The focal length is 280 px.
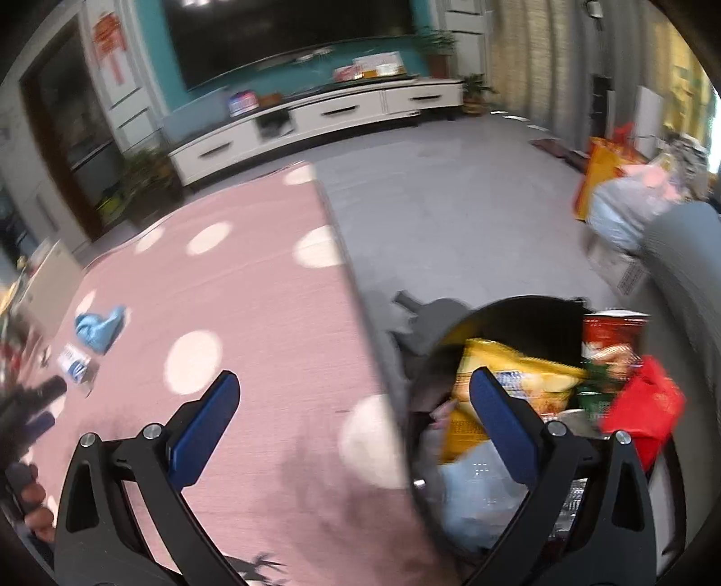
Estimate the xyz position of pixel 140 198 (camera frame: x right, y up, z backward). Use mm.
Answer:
(-1428, 623, -1335)

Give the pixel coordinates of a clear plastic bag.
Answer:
(478, 501)

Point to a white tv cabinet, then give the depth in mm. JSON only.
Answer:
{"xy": [316, 122], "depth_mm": 1520}

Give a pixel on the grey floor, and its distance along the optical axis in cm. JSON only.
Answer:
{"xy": [451, 203], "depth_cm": 101.7}

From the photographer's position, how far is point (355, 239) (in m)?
0.963

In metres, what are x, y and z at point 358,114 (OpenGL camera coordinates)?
(0.007, 1.165, -1.543)

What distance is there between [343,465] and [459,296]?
0.654 metres

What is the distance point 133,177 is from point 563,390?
7.711 feet

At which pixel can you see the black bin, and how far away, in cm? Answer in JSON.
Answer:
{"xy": [518, 307], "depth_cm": 20.8}

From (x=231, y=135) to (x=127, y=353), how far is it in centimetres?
166.8

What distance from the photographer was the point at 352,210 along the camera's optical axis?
1.087 m

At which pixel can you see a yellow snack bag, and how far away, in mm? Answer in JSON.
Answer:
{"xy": [509, 365], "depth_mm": 211}

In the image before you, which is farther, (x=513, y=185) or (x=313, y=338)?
(x=513, y=185)

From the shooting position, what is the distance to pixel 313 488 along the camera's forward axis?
0.147 m

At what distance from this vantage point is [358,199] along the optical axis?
1.128 meters

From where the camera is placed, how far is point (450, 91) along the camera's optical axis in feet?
4.999

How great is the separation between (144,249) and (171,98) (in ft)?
6.006

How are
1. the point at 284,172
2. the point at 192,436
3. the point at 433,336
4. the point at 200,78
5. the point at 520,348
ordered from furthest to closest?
the point at 200,78 → the point at 284,172 → the point at 433,336 → the point at 520,348 → the point at 192,436

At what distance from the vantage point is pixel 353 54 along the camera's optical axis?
4.633ft

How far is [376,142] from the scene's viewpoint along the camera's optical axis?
154.7cm

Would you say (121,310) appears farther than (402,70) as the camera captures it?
No

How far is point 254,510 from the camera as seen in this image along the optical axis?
13.7 centimetres

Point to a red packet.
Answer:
(645, 401)
